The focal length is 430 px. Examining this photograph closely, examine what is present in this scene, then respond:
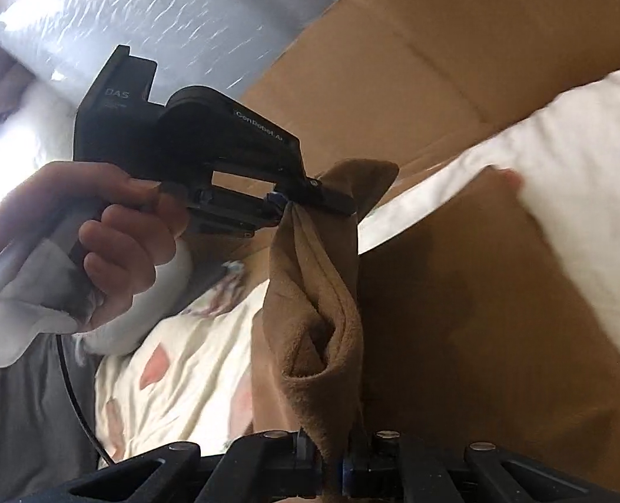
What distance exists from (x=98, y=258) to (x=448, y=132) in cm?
40.5

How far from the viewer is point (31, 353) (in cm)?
81.6

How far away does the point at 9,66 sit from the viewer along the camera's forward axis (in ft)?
2.567

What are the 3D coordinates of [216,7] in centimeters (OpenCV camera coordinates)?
(-13.4, -35.1, 55.5)

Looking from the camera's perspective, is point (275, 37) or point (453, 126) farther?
point (275, 37)

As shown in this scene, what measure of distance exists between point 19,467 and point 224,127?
2.882ft

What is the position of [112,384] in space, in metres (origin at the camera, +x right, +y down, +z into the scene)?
(-0.384, 0.244, 0.771)

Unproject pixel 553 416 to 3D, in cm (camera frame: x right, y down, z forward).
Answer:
(10.2, 6.7, 15.7)

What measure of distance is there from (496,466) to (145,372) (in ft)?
2.304

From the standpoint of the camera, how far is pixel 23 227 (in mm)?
225

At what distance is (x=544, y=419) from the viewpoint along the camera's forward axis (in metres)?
0.158

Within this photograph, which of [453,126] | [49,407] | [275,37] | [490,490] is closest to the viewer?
[490,490]

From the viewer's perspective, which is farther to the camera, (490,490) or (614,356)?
(614,356)

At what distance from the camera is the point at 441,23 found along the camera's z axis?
0.385 meters

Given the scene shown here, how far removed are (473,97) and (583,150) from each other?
0.683 ft

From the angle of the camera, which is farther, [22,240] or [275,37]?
[275,37]

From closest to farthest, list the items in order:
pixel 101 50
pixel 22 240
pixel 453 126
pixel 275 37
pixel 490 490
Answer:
pixel 490 490 < pixel 22 240 < pixel 453 126 < pixel 275 37 < pixel 101 50

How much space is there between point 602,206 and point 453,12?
255mm

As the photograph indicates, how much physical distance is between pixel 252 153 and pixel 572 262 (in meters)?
0.190

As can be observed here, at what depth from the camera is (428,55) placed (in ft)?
1.390

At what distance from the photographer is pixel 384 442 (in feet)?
0.338

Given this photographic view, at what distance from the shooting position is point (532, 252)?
0.786ft

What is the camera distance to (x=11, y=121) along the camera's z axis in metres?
0.829
